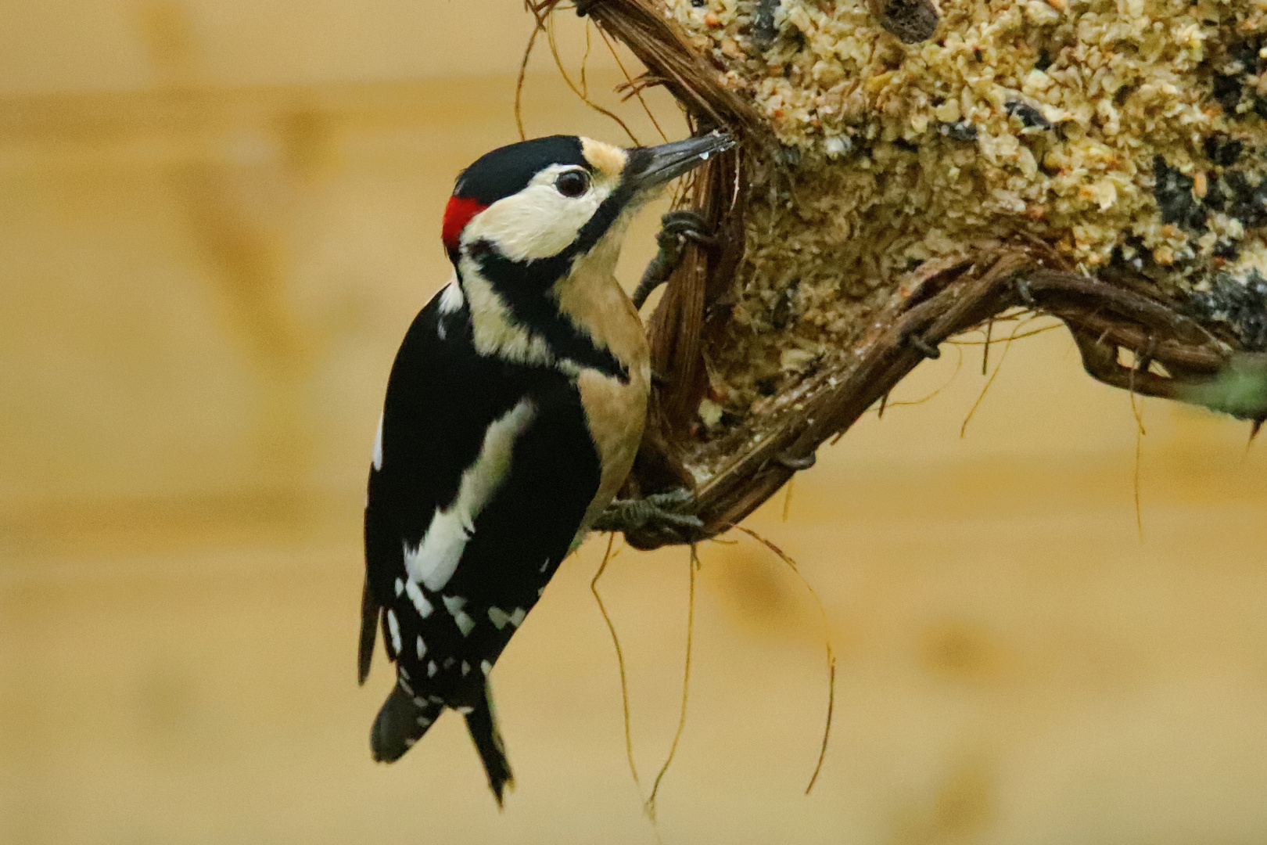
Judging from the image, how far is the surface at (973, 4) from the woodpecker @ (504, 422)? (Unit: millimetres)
146 millimetres
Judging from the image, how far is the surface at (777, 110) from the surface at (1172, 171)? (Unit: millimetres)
90 millimetres
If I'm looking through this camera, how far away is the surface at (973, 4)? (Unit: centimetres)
39.5 centimetres
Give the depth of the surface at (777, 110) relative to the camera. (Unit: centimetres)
40.4 centimetres
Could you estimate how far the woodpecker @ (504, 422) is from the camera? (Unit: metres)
0.426 metres
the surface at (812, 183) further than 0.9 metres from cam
no
